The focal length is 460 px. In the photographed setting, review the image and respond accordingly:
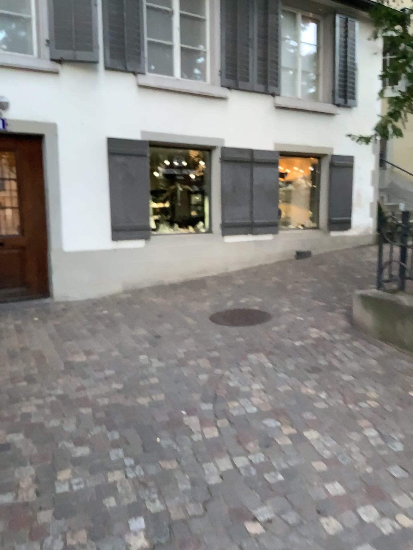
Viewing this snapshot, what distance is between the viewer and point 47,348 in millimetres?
4562

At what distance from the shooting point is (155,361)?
13.6ft

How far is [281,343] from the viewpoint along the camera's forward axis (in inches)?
179

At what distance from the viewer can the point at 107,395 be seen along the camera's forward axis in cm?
346

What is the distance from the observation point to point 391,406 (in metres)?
3.31

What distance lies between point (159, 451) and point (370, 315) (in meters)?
2.72

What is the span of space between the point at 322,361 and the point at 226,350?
0.90 meters

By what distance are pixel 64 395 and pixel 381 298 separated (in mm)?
2991

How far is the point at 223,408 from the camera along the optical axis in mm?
3268

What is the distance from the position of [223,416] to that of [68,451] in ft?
3.35

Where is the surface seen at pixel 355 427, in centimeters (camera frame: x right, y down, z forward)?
(97, 103, 302)

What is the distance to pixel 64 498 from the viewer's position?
2281mm

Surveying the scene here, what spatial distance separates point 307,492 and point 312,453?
0.37m

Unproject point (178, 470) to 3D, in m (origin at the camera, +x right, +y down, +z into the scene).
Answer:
(-0.15, 1.11, 2.54)

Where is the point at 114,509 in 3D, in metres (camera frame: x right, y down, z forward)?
(-0.44, 1.15, 2.21)

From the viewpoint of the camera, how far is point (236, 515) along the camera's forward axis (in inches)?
86.2

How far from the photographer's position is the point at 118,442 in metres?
2.81
